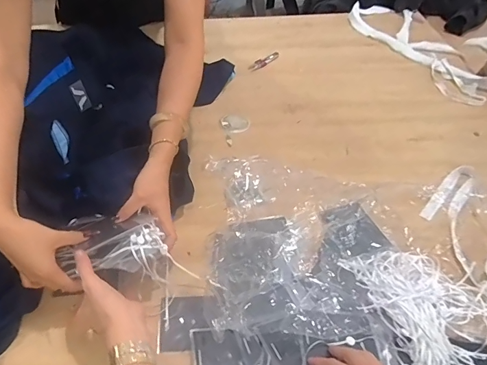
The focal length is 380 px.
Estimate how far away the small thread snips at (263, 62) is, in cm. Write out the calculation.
Edges: (248, 68), (279, 55)
Real span: about 8.6 cm
Apparent span = sqrt((279 - 248)^2 + (68 - 55)^2) = 34 px
Distance = focal length * real span / apparent span = 380 * 8.6 / 34 = 96.1 cm
